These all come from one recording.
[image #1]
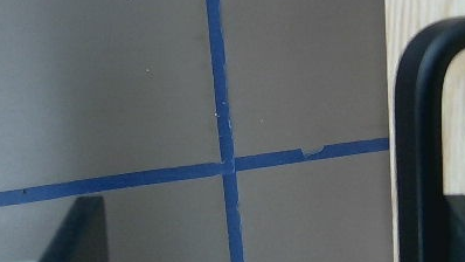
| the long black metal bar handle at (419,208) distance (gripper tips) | 4.4cm |
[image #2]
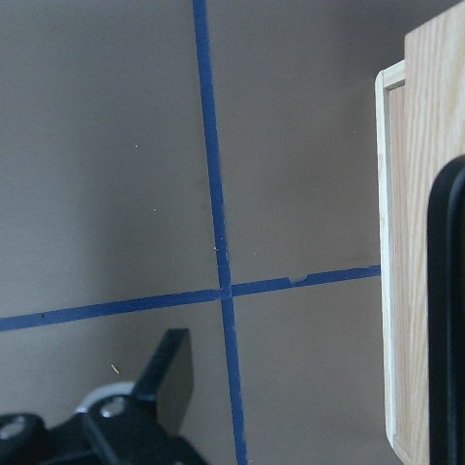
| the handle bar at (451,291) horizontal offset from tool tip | Right by 3.6cm |
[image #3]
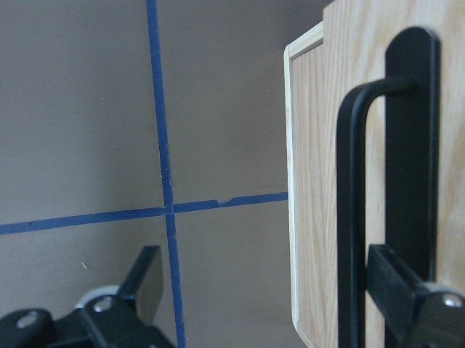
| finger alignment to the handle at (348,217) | Right by 3.4cm; up by 2.4cm |
